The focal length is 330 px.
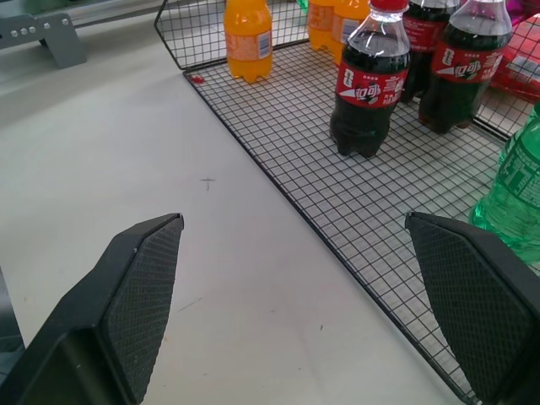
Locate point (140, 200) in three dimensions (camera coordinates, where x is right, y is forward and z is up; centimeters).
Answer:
(-12.0, 31.4, 0.1)

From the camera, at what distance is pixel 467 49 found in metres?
0.304

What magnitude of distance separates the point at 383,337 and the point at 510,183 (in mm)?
135

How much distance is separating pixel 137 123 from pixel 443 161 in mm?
347

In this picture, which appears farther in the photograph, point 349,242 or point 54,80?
point 54,80

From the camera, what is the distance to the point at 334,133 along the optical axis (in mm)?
347

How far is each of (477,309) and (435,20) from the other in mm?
363

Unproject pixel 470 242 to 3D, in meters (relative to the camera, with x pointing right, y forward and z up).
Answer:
(0.045, 0.074, -0.009)

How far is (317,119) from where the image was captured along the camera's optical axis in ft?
1.304

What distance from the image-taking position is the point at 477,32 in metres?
0.297

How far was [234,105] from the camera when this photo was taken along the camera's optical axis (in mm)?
418

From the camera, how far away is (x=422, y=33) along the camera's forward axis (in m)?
0.347

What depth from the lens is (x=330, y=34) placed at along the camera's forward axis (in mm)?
487

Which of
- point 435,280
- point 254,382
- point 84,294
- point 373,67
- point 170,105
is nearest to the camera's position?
point 84,294

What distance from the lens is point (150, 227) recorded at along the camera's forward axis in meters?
0.083

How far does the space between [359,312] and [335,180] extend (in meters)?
0.133

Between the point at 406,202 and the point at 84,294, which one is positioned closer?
the point at 84,294

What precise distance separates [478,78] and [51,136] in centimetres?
46.2

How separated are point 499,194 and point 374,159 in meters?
0.135

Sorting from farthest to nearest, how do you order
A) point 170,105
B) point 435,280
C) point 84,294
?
1. point 170,105
2. point 435,280
3. point 84,294

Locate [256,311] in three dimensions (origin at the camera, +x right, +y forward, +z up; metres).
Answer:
(-0.008, 0.243, -0.080)

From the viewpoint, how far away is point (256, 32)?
1.324 ft

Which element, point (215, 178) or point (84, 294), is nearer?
point (84, 294)
